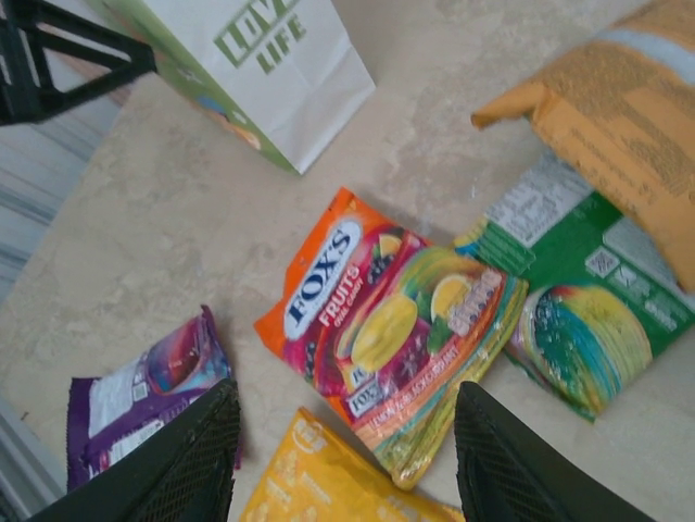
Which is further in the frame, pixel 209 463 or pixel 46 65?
pixel 46 65

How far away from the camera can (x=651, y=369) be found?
0.720 ft

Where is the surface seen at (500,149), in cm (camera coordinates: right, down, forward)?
(11.4, -8.0, 31.2)

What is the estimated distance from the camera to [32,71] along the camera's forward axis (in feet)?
0.777

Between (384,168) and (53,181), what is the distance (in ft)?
1.832

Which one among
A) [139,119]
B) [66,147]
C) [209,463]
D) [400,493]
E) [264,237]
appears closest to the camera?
[209,463]

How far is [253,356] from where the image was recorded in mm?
341

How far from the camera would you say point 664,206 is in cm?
19.7

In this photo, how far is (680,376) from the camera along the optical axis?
21.3cm

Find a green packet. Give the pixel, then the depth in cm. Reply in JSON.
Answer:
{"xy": [588, 294], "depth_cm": 22.1}

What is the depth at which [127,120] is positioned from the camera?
61.1cm

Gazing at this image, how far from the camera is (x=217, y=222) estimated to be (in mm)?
427

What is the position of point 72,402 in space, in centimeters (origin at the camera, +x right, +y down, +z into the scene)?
(-24.0, 12.7, 37.3)

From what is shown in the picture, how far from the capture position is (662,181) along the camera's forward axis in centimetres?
19.9

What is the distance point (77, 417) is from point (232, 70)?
31.6 cm

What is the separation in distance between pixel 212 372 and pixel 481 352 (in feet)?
0.668

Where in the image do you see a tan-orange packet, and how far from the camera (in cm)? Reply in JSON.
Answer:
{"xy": [608, 120], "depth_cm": 21.5}

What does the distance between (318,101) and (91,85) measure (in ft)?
0.567

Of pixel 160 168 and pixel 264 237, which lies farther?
pixel 160 168
